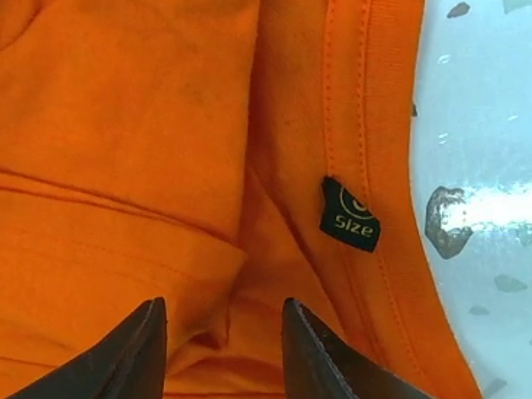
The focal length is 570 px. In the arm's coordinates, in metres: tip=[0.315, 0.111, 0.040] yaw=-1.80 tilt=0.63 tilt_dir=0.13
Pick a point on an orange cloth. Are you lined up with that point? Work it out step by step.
Orange cloth: at (47, 109)
Spot straight below the gripper: (239, 289)
Offset right in the picture ≈ -0.055 m
Offset up in the picture ≈ 0.051 m
Picture right, in the arm's axes = (cos(yaw), sin(yaw)) = (cos(-1.80), sin(-1.80)) = (-0.227, -0.974)
Picture up, in the arm's axes = (-sin(yaw), cos(yaw)) = (0.974, -0.227)
Move = offset right × picture right + offset up × picture up = -0.055 × (-0.227, -0.974) + 0.051 × (0.974, -0.227) = (0.062, 0.042) m
New position = tip + move = (0.315, 0.111) + (0.062, 0.042) = (0.377, 0.153) m
Length of the move = √(0.062² + 0.042²) = 0.075 m
Lined up (within 0.02 m)? 0.075 ≥ 0.02, so no
